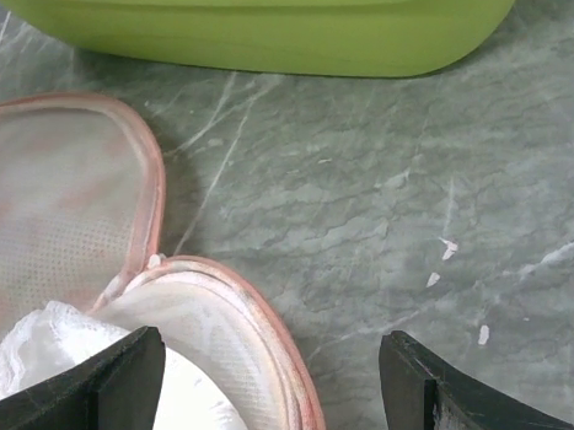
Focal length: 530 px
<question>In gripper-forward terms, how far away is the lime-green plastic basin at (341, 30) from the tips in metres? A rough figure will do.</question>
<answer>I'd say 0.15m.</answer>
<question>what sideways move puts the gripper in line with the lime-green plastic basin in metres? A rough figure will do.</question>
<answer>0.03m to the right, approximately.</answer>
